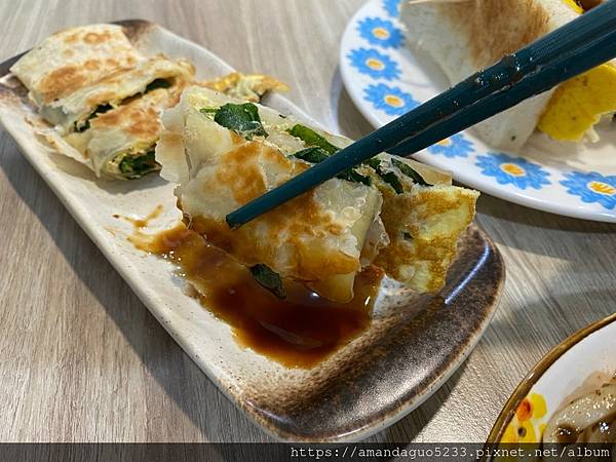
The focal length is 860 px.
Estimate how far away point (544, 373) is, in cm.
19.7
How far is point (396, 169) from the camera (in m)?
0.245
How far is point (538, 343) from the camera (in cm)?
25.9
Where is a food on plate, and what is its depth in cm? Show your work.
Location: (316, 219)
Edges: (159, 145), (455, 253)
Apparent size = √((455 - 159)² + (253 - 145)²) = 315 px
True size ≈ 8.9 cm
Distance from the camera = focal length × true size / apparent size = 860 × 8.9 / 315 = 24.3 cm
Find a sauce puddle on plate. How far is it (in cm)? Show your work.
Location: (259, 307)
Edges: (129, 239), (351, 338)
Apparent size = √((351 - 129)² + (338 - 239)²) = 243 px
True size ≈ 7.2 cm
Distance from the camera = focal length × true size / apparent size = 860 × 7.2 / 243 = 25.5 cm
